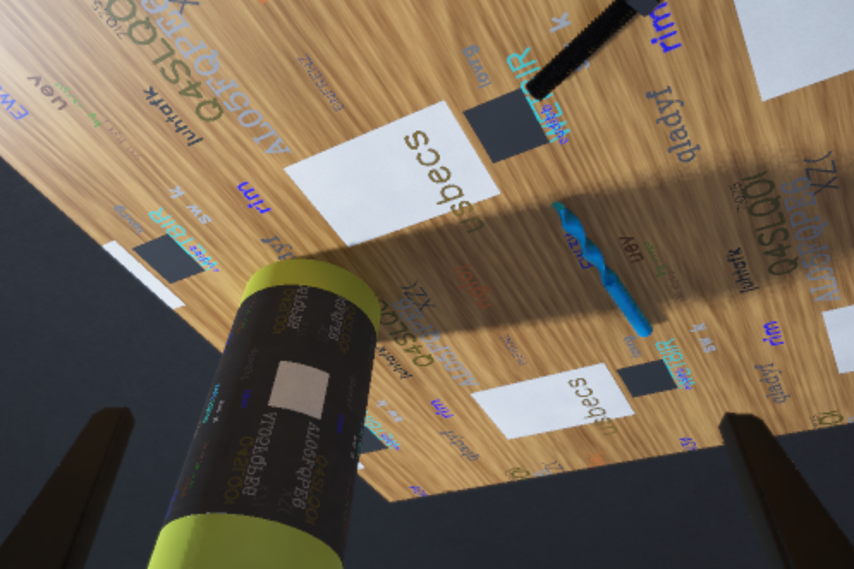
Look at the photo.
Horizontally, the bottle at (267, 480) is offset from the gripper to the left.
Measured against the drill bit at (605, 272) and the bolt at (598, 31), the gripper tips sit closer to the bolt.
Relative to the gripper, the point at (808, 121) is on the right.
With respect to the gripper tips, the lateral displacement of the point at (201, 547) is 2.5 inches left.
The gripper's remaining advance to be level with the bottle at (267, 480) is 1.7 inches.
From the hand's current position, the point at (210, 131) is to the left.
